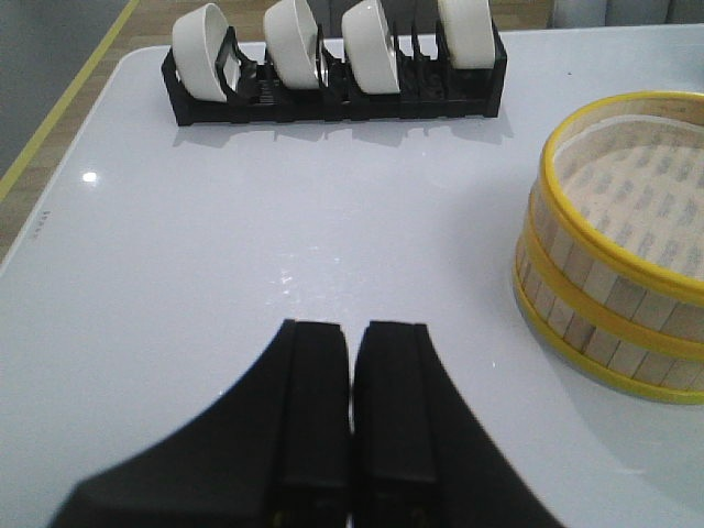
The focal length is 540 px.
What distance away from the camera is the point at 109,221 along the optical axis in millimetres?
563

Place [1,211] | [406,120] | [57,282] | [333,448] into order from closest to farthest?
[333,448], [57,282], [406,120], [1,211]

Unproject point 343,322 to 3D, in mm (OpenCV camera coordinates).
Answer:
(-8, 71, 460)

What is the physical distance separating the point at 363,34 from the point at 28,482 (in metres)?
0.521

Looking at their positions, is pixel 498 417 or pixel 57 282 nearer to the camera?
pixel 498 417

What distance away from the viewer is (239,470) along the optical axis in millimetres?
69

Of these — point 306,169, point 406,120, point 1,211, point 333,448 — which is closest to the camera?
point 333,448

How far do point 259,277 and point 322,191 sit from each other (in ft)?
0.438

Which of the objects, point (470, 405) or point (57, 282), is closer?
point (470, 405)

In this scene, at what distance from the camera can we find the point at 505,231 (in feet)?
1.746

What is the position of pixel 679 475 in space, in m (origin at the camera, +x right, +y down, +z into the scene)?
(0.220, 0.159, 0.365)

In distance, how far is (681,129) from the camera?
444mm

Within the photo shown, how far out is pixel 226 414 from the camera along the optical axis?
0.081 meters

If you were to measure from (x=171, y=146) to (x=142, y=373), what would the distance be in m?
0.313

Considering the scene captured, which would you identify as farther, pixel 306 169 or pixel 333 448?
pixel 306 169

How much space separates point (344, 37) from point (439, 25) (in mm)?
129

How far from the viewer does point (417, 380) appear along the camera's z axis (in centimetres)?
9.5

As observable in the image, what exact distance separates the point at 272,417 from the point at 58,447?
39.4cm

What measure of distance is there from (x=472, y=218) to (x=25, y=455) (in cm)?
42.8

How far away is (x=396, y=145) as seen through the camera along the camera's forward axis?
0.637 metres

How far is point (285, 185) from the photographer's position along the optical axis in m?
0.593

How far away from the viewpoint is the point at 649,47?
77.1cm

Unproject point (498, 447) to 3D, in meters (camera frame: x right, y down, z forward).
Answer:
(0.105, 0.149, 0.389)
